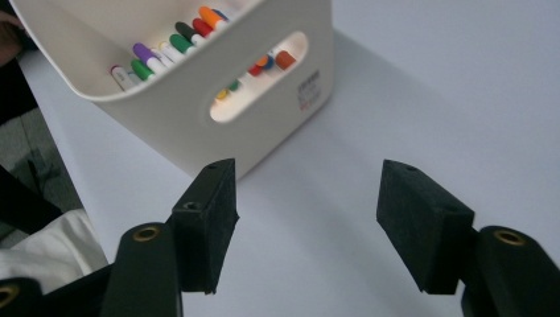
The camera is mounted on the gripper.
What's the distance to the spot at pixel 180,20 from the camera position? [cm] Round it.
37 cm or so.

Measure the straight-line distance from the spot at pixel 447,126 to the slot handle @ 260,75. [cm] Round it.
Somewhere around 19 cm.

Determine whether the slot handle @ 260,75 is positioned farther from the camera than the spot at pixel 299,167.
Yes.

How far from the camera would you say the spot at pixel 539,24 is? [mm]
283 mm.

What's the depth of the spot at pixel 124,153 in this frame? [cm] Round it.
About 32 cm from the camera.

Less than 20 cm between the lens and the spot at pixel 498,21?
No.

